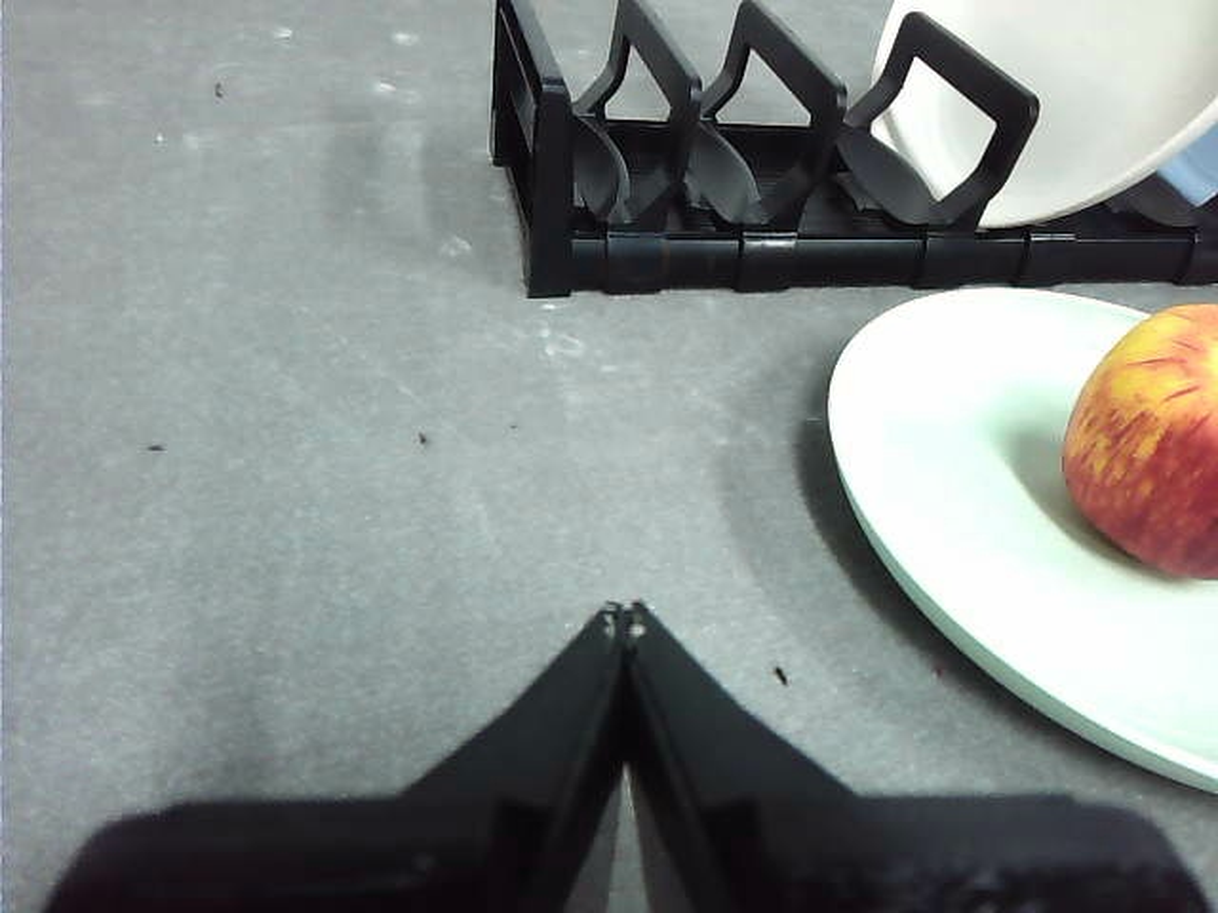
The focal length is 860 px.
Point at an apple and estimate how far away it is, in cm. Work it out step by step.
Pixel: (1152, 466)
Edge pixels: (1139, 324), (1139, 558)
Size in pixels = 558 − 324 = 234 px
Physical size ≈ 6.6 cm
Depth = focal length × physical size / size in pixels = 860 × 6.6 / 234 = 24.3 cm
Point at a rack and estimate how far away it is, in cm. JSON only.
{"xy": [764, 248], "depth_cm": 34.1}
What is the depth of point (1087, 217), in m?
0.40
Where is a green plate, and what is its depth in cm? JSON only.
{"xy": [954, 493], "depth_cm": 27.3}
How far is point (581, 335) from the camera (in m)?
0.31
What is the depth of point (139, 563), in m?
0.22
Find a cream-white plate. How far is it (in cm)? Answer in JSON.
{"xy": [1104, 97], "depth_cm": 35.0}
